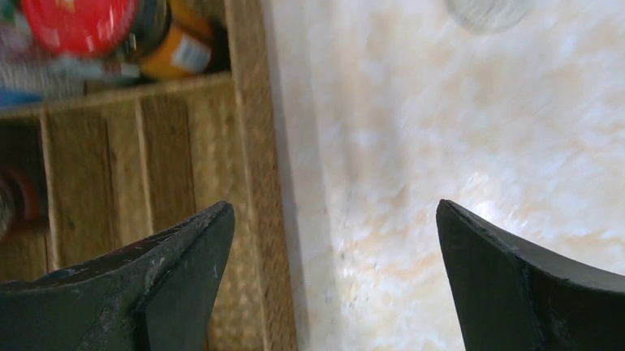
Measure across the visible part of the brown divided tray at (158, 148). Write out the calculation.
Real size ≈ 18.2 cm
Edges: (46, 175), (275, 151)
Size in the image = √((275 - 46)² + (175 - 151)²) = 230 px
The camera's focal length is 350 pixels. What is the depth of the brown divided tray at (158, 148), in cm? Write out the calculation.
Distance from the camera = focal length · real size / size in the image = 350 · 18.2 / 230 = 27.7 cm
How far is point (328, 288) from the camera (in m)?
0.30
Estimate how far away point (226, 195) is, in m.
0.32
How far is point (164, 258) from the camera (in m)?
0.09
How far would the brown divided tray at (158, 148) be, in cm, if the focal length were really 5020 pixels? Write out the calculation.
Distance from the camera = focal length · real size / size in the image = 5020 · 18.2 / 230 = 397.2 cm
